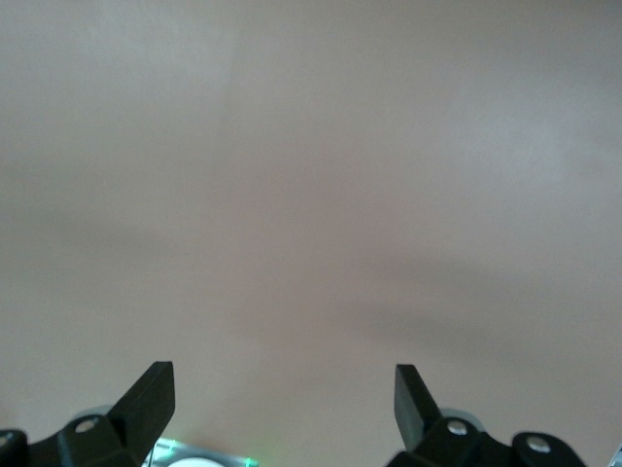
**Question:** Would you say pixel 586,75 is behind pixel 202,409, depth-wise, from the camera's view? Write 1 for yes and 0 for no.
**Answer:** 0

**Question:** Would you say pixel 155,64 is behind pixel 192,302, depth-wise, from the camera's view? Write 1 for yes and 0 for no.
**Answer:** 0

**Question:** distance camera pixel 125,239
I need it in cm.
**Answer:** 54.5 cm

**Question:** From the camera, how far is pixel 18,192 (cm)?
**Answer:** 52.8 cm

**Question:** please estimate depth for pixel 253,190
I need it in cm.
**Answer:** 52.6 cm

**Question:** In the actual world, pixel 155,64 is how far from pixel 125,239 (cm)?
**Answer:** 24.6 cm

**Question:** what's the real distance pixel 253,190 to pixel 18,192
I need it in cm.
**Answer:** 33.4 cm

